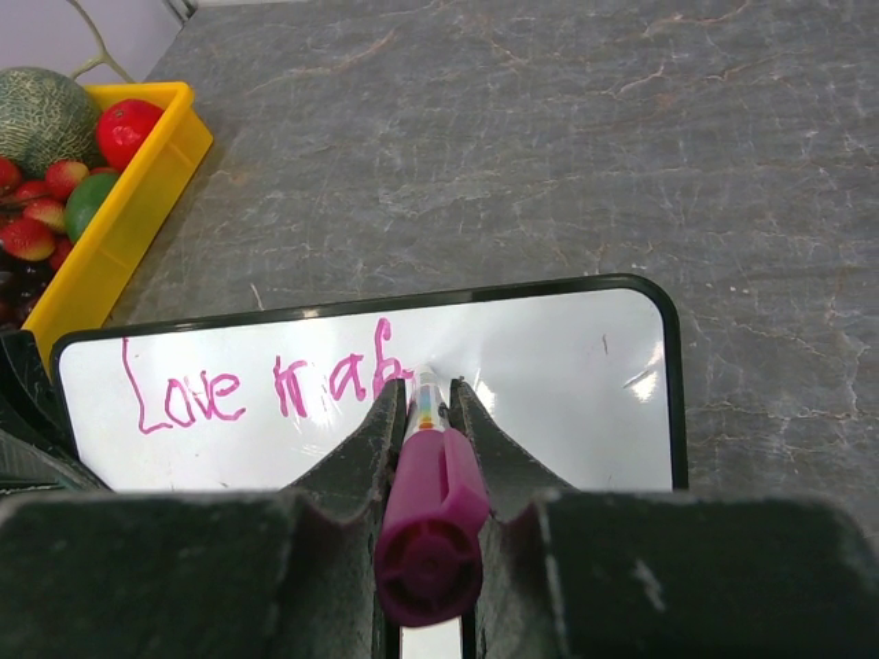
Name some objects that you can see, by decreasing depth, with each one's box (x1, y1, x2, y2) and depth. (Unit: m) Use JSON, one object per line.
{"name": "green melon", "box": [0, 67, 102, 178], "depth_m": 0.512}
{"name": "small red fruit", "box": [12, 180, 49, 202], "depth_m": 0.510}
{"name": "red tomato", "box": [96, 99, 163, 172], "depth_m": 0.508}
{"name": "small red fruit", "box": [45, 161, 89, 202], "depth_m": 0.501}
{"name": "small red fruit", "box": [22, 198, 66, 233], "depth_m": 0.493}
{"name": "small red fruit", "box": [48, 238, 73, 270], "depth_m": 0.490}
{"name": "yellow plastic basket", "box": [23, 82, 213, 365], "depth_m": 0.461}
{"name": "white whiteboard", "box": [56, 288, 673, 492], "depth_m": 0.207}

